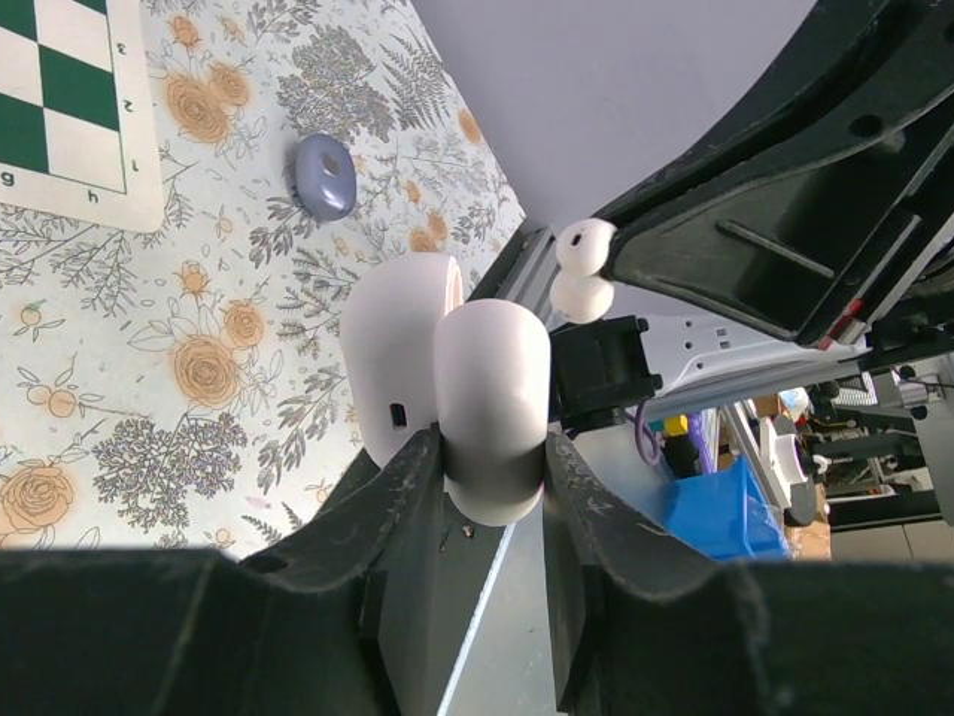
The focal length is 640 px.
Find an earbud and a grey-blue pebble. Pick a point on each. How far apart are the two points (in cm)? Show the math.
Earbud: pixel (586, 237), depth ~ 16.2 cm
Grey-blue pebble: pixel (322, 157), depth ~ 45.0 cm
Offset across the image ~ 18.6 cm
Depth offset = 45.0 - 16.2 = 28.8 cm
Total distance = sqrt(offset across the image**2 + depth offset**2) = sqrt(18.6**2 + 28.8**2) = 34.3 cm
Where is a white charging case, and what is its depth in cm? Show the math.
Location: (406, 294)
Edge pixels: (340, 345), (432, 364)
Apparent span = sqrt((432 - 340)**2 + (364 - 345)**2) = 94 px
Physical span ~ 2.0 cm
Distance = focal length * physical span / apparent span = 640 * 2.0 / 94 = 13.6 cm
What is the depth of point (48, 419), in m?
0.283
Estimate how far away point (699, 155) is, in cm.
17.7
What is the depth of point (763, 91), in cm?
18.8
